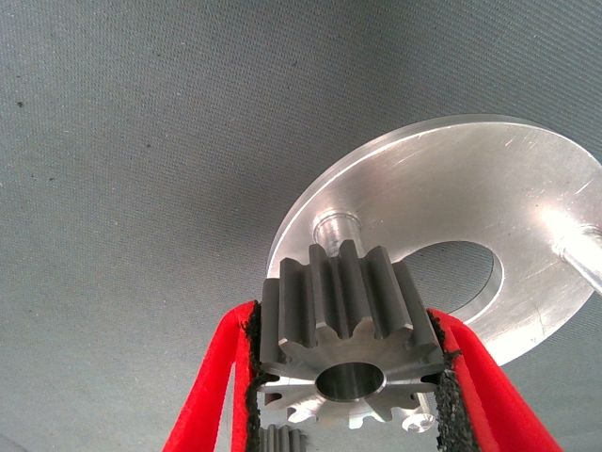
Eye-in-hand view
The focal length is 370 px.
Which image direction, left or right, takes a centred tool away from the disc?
left
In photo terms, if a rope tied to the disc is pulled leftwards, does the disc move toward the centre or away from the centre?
toward the centre
